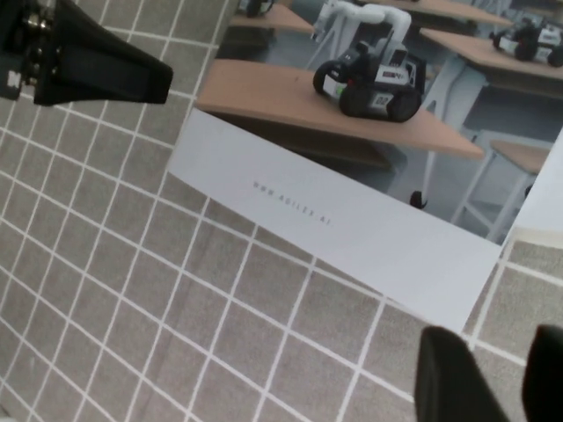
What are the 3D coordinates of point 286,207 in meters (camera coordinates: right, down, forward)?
(0.004, -0.009, 0.313)

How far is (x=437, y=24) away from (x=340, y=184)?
96 millimetres

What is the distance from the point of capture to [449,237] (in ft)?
0.867

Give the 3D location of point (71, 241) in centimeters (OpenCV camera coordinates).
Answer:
(-17.3, 1.6, 44.7)

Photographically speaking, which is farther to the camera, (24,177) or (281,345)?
(24,177)

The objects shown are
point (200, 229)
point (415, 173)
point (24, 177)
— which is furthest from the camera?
point (24, 177)

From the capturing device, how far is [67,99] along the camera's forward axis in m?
0.299

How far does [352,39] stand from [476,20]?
2.57 inches

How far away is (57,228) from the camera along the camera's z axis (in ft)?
1.510

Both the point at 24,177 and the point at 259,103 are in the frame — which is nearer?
the point at 259,103

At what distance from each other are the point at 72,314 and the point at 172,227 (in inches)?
4.85

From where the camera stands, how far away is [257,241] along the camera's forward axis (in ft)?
1.133

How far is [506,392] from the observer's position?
0.253 m

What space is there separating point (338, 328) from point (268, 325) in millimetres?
48

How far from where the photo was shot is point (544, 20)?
0.837 feet

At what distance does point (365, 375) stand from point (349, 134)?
133mm

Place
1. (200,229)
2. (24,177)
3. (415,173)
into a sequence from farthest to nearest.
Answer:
(24,177) → (200,229) → (415,173)

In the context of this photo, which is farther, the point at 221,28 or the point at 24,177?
the point at 24,177

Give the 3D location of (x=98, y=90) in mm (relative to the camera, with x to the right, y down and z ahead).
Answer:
(-100, -74, 298)

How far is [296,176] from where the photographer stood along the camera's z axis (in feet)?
1.011

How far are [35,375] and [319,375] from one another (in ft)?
0.885

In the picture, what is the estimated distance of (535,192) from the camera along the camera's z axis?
247 millimetres

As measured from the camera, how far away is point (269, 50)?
1.087ft
